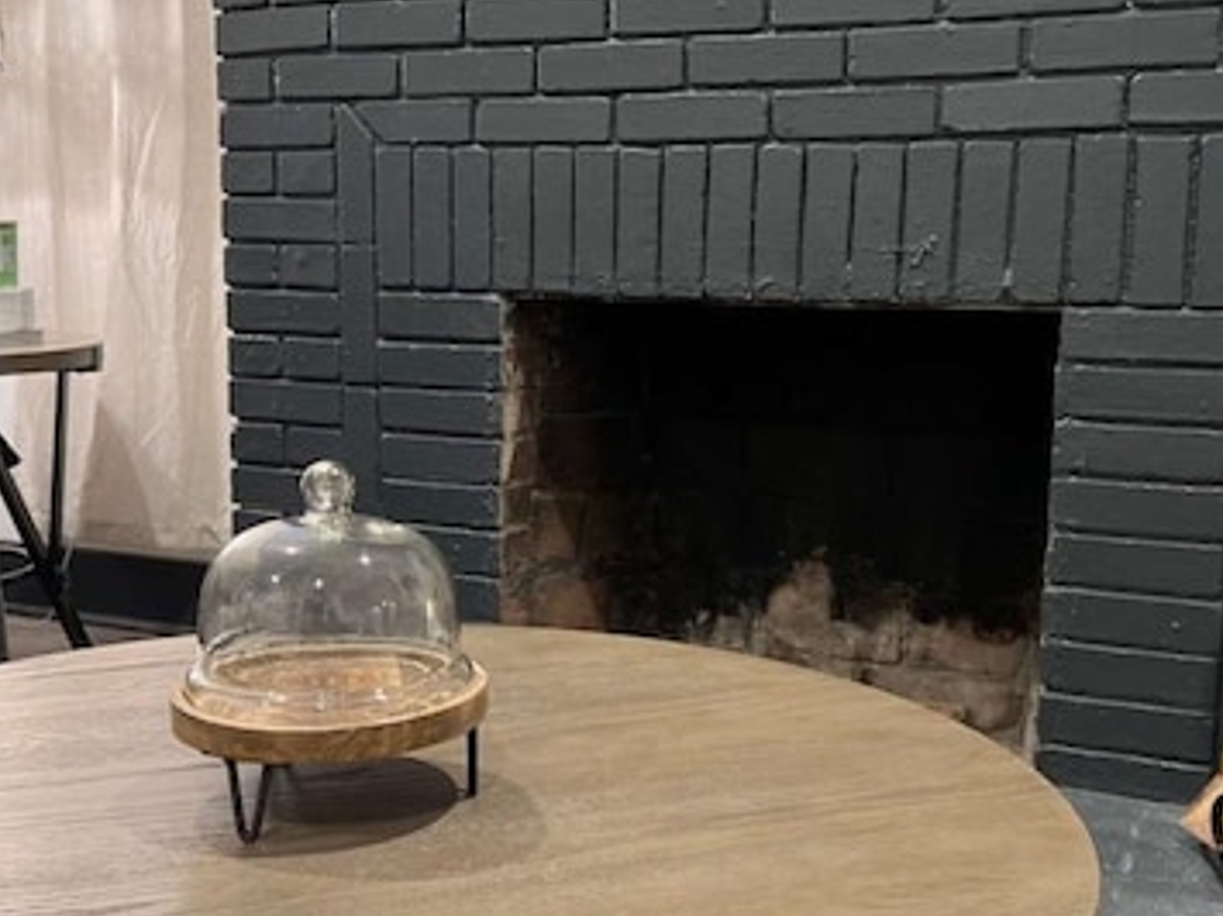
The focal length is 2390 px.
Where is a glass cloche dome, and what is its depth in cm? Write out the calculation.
Pixel: (329, 614)
Endpoints: (201, 611), (456, 618)
Apparent size = √((456 − 201)² + (618 − 611)²) = 255 px
True size ≈ 20.0 cm
Depth = focal length × true size ÷ apparent size = 2390 × 20.0 ÷ 255 = 187.5 cm
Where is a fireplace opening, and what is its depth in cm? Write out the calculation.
Pixel: (790, 487)
Endpoints: (508, 432), (1045, 535)
Apparent size = √((1045 − 508)² + (535 − 432)²) = 547 px
True size ≈ 74.2 cm
Depth = focal length × true size ÷ apparent size = 2390 × 74.2 ÷ 547 = 324.2 cm
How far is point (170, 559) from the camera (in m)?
3.883
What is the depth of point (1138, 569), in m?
2.745
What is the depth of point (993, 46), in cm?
273.0
